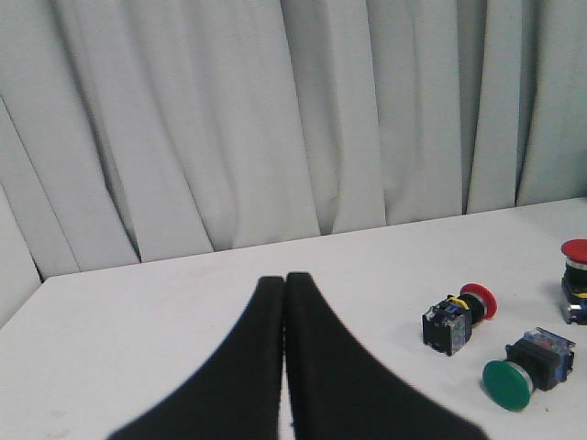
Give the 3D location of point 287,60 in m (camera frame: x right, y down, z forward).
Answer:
(-0.008, -0.173, 0.558)

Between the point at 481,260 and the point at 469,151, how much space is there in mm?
178

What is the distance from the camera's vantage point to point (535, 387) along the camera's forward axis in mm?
347

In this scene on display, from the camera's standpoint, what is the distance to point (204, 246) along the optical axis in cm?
65.9

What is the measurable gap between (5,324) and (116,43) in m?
0.379

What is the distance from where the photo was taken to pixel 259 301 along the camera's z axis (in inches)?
4.09

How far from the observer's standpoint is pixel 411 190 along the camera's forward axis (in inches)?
25.79

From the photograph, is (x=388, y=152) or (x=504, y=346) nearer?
(x=504, y=346)

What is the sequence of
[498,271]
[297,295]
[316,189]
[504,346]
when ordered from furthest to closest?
[316,189] > [498,271] > [504,346] > [297,295]

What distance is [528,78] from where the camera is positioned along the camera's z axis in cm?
61.1

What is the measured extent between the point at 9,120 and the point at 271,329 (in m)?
0.605

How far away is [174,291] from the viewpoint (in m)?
0.579

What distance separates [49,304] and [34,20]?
0.349m

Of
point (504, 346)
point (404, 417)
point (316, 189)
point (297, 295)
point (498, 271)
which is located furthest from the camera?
point (316, 189)

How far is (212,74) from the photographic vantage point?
1.861 ft

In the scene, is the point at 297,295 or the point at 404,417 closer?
the point at 404,417

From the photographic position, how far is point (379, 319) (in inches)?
18.30

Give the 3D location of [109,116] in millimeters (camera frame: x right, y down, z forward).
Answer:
(-230, -103, 564)

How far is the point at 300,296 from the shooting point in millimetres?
103

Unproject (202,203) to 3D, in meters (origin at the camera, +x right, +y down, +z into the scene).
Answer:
(-0.130, 0.006, 0.639)

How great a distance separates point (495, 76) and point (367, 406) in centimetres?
61.1

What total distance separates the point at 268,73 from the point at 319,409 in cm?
53.9

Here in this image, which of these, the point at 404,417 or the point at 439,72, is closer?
the point at 404,417
